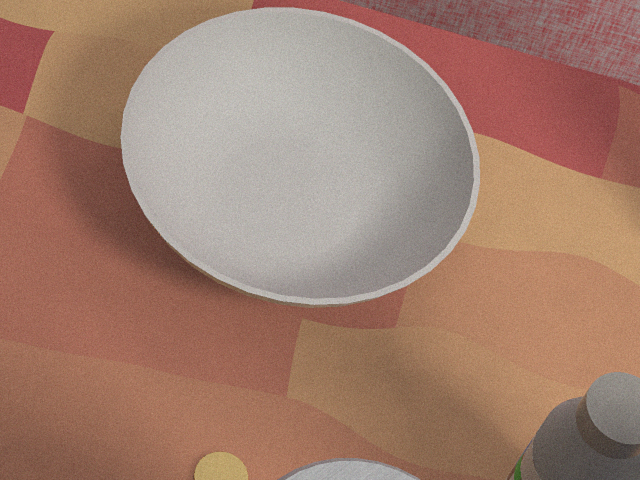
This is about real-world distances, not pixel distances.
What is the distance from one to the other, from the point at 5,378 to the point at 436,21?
0.45 metres

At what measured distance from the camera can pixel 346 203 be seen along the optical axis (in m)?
0.76

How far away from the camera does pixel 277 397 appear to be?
0.70 m

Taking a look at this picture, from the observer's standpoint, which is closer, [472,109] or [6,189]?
[6,189]

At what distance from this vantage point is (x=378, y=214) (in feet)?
2.47

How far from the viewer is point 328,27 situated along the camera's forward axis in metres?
0.77

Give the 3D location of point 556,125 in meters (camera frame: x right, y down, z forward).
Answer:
(0.120, -0.058, 0.809)

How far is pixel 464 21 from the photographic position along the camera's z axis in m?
1.02

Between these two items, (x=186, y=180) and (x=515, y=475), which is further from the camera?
(x=186, y=180)

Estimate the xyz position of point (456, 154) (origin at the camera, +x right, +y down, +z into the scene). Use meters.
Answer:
(0.064, -0.040, 0.744)

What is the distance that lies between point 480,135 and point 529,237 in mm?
62

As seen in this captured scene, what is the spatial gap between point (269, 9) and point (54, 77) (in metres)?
0.11

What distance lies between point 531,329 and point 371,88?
5.53 inches

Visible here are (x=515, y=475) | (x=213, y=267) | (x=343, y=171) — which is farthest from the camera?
(x=343, y=171)

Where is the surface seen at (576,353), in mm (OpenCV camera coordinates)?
(119, 53, 737)

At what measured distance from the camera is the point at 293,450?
2.246 ft

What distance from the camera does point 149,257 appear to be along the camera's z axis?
28.51 inches

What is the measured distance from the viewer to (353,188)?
0.76m

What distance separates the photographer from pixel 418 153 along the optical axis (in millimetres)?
760

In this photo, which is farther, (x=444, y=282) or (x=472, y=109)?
(x=472, y=109)

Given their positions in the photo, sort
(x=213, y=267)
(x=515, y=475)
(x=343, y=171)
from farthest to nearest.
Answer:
(x=343, y=171), (x=213, y=267), (x=515, y=475)

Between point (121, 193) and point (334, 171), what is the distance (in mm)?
103

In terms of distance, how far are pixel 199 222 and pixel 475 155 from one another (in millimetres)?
131
